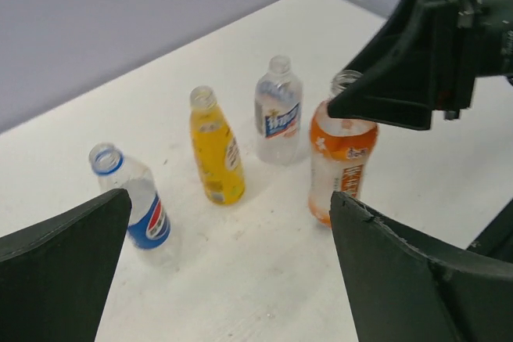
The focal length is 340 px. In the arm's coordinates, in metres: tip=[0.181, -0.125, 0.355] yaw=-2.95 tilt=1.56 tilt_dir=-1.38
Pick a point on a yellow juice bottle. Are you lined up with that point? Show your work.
Yellow juice bottle: at (213, 138)
Where the gripper would land if lowered straight down: below the image
Error right in the image ≈ -0.038 m
Error up in the image ≈ 0.200 m
Image right, in the arm's axes = (cos(yaw), sin(yaw)) = (cos(-2.95), sin(-2.95)) = (-0.982, -0.190)
Image up, in the arm's axes = (-sin(yaw), cos(yaw)) = (0.190, -0.982)
Move = error right × image right + error up × image up = -0.038 × (-0.982, -0.190) + 0.200 × (0.190, -0.982) = (0.075, -0.189) m
Target = tip + move = (0.181, -0.125) + (0.075, -0.189) = (0.256, -0.314) m
Distance to move = √(0.075² + (-0.189)²) = 0.203 m
Lined up (within 0.02 m)? 0.203 ≥ 0.02, so no
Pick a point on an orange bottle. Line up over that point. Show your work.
Orange bottle: at (342, 138)
Where the gripper would land if lowered straight down: below the image
Error right in the image ≈ 0.091 m
Error up in the image ≈ 0.121 m
Image right, in the arm's axes = (cos(yaw), sin(yaw)) = (cos(-2.95), sin(-2.95)) = (-0.982, -0.190)
Image up, in the arm's axes = (-sin(yaw), cos(yaw)) = (0.190, -0.982)
Move = error right × image right + error up × image up = 0.091 × (-0.982, -0.190) + 0.121 × (0.190, -0.982) = (-0.066, -0.136) m
Target = tip + move = (0.181, -0.125) + (-0.066, -0.136) = (0.115, -0.261) m
Distance to move = √((-0.066)² + (-0.136)²) = 0.151 m
Already lined up (within 0.02 m)? 0.151 ≥ 0.02, so no
